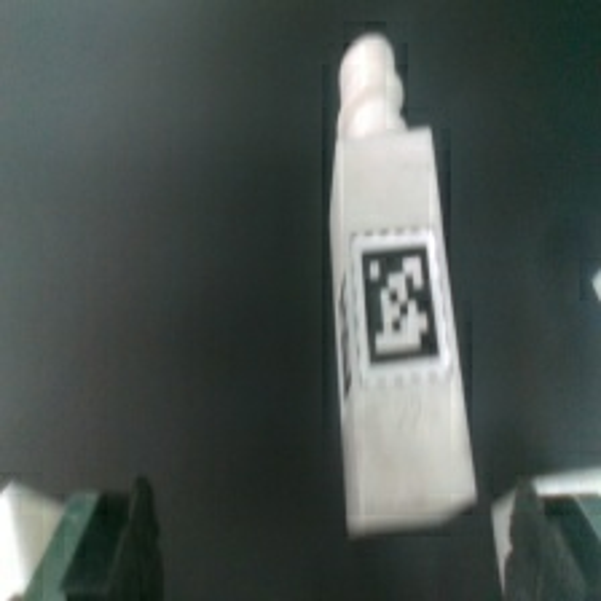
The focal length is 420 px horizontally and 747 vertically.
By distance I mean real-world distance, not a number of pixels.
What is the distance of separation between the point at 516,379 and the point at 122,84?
162 millimetres

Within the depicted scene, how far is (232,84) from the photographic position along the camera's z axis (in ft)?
0.564

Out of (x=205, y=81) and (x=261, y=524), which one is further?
(x=205, y=81)

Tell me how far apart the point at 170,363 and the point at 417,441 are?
0.276 feet

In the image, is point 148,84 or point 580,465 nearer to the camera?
point 580,465

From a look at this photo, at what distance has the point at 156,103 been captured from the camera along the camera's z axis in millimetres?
169

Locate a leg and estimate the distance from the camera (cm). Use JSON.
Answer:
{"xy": [398, 309], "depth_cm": 12.1}

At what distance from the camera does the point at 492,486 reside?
0.459ft

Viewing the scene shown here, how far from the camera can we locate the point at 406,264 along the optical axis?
0.407 ft

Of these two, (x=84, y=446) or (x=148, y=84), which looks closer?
(x=84, y=446)

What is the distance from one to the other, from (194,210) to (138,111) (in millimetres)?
35

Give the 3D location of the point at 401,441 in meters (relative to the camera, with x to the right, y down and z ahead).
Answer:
(0.026, 0.022, 0.112)

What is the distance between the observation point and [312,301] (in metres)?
0.153

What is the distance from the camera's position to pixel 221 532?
13.5 centimetres

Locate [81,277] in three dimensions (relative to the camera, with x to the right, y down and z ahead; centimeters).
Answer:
(-8.0, -0.4, 15.3)

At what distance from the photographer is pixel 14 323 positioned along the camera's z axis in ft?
0.488

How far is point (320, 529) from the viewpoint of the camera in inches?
5.34

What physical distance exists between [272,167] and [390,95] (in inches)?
1.88
